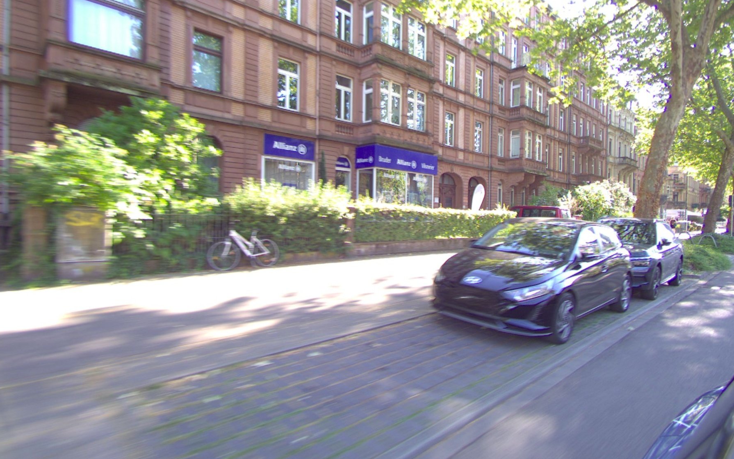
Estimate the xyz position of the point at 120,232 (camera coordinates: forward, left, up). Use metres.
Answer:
(7.98, 4.89, -0.06)

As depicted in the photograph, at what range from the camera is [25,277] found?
6.93m

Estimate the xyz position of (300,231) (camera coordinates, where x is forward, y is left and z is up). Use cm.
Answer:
(1080, 177, -4)

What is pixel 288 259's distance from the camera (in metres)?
10.8

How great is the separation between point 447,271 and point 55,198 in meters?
6.84

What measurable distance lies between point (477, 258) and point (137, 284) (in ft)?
19.7

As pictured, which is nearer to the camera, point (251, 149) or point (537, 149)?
point (251, 149)

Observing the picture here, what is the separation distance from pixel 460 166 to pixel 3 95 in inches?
898

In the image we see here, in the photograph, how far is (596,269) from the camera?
5.66 meters

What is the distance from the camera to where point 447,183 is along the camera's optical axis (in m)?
26.9

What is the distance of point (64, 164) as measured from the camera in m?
7.01

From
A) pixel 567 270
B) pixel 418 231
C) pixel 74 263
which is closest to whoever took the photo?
pixel 567 270

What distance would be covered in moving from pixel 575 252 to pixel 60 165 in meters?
8.38

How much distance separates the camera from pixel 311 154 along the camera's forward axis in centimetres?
1846

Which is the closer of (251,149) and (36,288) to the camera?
(36,288)

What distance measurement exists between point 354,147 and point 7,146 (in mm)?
13014

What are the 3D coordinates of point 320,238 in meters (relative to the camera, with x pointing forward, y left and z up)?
(11.29, 1.28, -0.23)

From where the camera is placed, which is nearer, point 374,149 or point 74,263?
point 74,263

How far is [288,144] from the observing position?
17.6m

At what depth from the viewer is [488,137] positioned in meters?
29.4

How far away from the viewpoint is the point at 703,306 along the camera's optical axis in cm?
730

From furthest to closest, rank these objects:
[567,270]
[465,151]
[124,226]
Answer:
[465,151]
[124,226]
[567,270]

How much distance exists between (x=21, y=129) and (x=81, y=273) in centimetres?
694
